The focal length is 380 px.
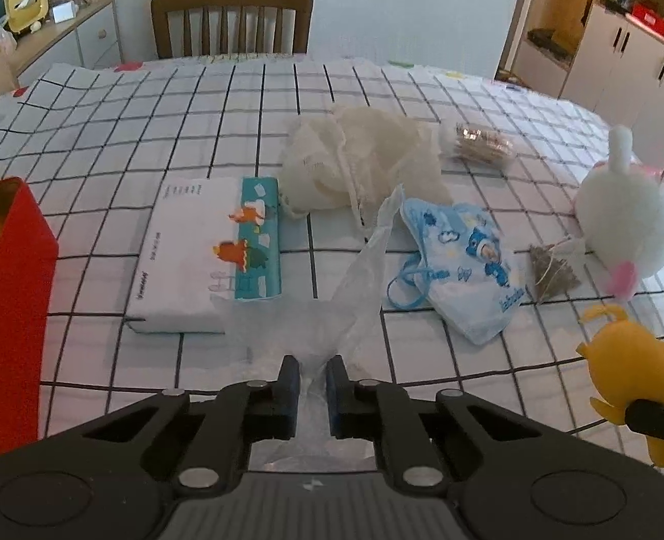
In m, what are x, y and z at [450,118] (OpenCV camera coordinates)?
(0.136, -0.171, 0.396)

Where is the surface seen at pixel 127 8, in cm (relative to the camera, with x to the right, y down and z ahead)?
(-58.5, -77.0, 80.2)

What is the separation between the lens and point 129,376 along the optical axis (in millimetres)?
179

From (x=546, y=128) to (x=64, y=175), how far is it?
566 millimetres

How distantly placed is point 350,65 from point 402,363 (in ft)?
1.344

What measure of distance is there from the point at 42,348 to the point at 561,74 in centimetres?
297.1

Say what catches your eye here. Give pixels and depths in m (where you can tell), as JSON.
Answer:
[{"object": "red box", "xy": [9, 301], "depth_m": 0.149}, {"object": "sideboard", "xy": [65, 40], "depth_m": 0.546}, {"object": "cream mesh cloth", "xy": [356, 158]}, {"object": "clear plastic bag", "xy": [356, 281]}]

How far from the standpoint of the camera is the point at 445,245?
252 mm

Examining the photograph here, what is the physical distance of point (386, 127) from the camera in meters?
0.289

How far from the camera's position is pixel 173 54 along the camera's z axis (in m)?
0.933

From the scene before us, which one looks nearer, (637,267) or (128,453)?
(128,453)

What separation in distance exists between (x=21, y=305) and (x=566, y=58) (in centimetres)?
301.9

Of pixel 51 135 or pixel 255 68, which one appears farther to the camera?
pixel 255 68

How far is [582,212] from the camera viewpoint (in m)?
0.282

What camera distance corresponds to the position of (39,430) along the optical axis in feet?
0.487

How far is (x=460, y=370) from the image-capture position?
0.205 metres

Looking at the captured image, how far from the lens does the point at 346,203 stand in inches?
10.28

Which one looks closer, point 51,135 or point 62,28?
point 51,135
